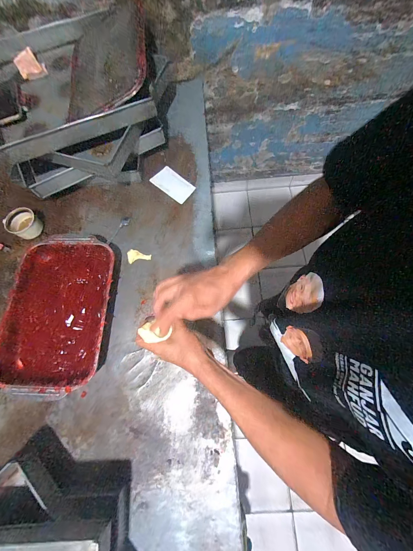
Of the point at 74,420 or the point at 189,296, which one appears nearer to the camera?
the point at 189,296

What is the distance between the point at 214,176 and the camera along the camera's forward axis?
1.515 m

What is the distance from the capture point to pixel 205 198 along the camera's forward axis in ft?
2.649

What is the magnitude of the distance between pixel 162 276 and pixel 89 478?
0.505 metres

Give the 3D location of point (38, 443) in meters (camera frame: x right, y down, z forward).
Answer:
(-0.393, 0.394, 0.549)

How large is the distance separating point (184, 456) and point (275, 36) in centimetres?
139.2

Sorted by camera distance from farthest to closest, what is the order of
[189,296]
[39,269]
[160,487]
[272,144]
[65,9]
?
[272,144]
[65,9]
[39,269]
[160,487]
[189,296]

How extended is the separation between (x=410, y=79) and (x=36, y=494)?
1830mm

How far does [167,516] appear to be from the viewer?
0.526 meters

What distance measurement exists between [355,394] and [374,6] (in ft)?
4.207

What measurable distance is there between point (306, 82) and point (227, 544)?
61.30 inches

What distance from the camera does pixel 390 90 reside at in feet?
3.453

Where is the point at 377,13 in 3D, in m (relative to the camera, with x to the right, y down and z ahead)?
(0.607, -0.927, 0.830)

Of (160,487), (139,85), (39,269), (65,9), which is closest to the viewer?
(160,487)

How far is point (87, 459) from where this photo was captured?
0.557m

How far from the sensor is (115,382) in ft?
2.045

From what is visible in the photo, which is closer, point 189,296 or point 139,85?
point 189,296

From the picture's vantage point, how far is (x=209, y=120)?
113.8cm

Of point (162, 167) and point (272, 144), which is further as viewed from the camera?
point (272, 144)

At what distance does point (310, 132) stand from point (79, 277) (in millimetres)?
1373

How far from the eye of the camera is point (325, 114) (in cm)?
117.7

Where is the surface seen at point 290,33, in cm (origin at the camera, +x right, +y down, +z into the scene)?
(31.2, -89.3, 86.6)

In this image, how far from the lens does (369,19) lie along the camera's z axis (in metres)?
0.841
